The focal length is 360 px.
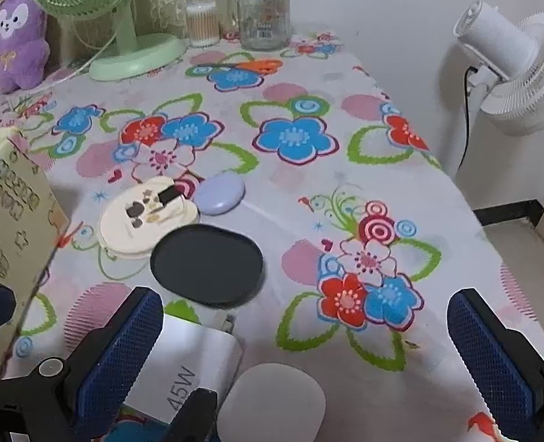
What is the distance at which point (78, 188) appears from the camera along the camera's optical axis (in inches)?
11.99

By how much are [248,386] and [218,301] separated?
0.053 m

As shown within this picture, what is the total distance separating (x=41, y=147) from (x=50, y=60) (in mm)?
385

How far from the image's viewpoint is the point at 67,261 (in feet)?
0.802

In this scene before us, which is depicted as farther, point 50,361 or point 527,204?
point 527,204

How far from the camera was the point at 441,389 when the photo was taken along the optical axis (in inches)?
6.44

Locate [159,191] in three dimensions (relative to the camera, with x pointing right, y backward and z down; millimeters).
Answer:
(-91, -280, -23)

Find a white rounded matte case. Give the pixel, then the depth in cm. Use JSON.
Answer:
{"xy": [272, 413], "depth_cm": 15.4}

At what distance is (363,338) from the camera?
192mm

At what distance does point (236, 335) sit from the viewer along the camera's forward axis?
0.200 metres

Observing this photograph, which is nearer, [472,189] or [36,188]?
[36,188]

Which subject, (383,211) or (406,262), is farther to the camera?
(383,211)

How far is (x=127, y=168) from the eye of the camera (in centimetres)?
32.0

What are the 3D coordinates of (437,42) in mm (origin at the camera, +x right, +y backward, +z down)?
(363, -662, -392)

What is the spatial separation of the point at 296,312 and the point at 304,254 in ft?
0.144

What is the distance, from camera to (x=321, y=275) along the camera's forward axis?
22.5cm

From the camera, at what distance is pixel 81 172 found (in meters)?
0.323

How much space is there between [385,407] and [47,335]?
0.212 m
